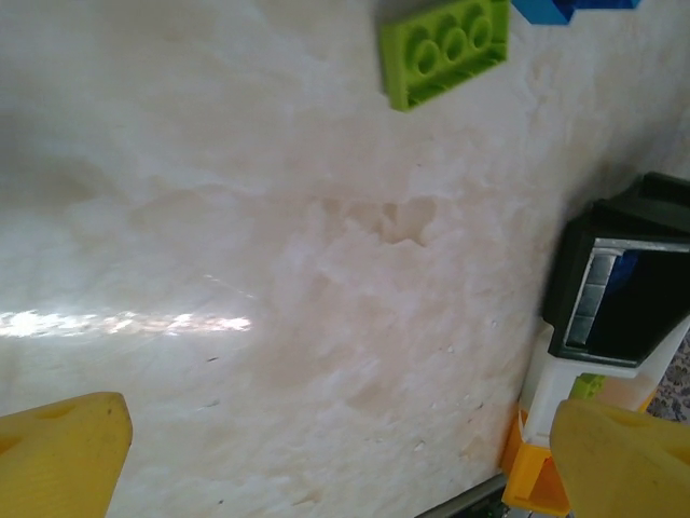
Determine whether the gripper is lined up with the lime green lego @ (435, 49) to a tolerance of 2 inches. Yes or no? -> No.
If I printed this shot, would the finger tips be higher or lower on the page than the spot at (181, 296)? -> In the shot, the finger tips appear lower than the spot at (181, 296).
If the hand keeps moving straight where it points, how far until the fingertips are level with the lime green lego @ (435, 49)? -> Something like 11.3 centimetres.
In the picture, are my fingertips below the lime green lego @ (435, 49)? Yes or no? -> Yes.
